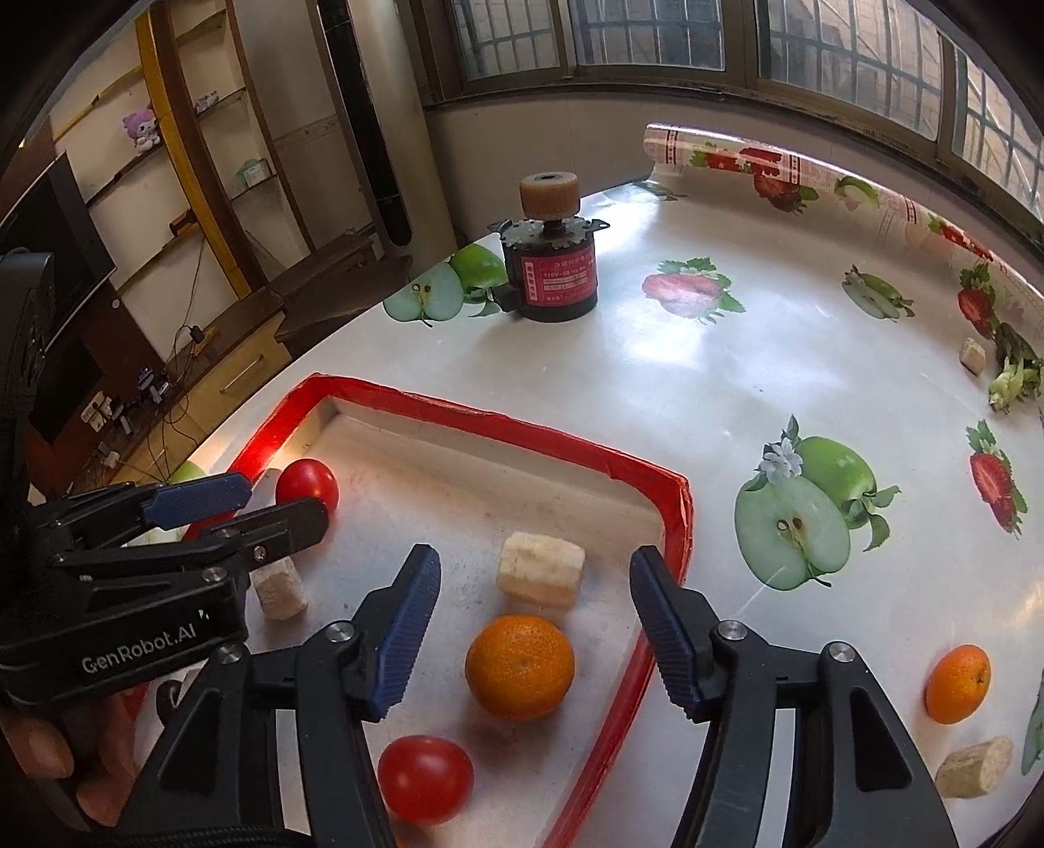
Starting at the small beige cube at pixel (541, 569) in the picture, would you move down or up to reach the beige round block at pixel (549, 196)?

up

Robot gripper fingers open to 1.6 centimetres: is the small beige cube at pixel (541, 569) narrow enough to fit between them? Yes or no?

no

Ignoring left and right, is the tray at pixel (444, 475) up or down from the beige round block at pixel (549, 196) in the picture?

down

